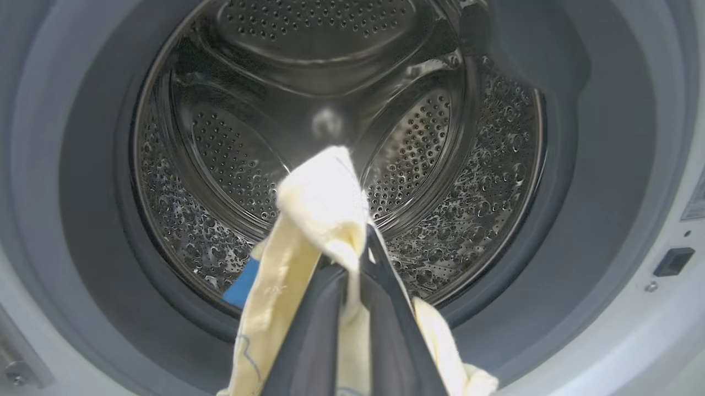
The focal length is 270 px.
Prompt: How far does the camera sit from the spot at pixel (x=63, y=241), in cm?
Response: Its depth is about 10.0 centimeters.

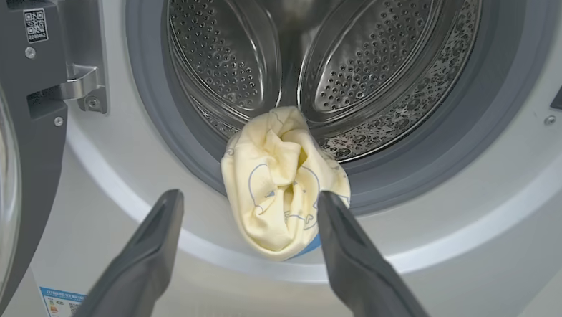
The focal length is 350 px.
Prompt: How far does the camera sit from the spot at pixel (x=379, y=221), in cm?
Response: Its depth is about 37.0 centimeters.

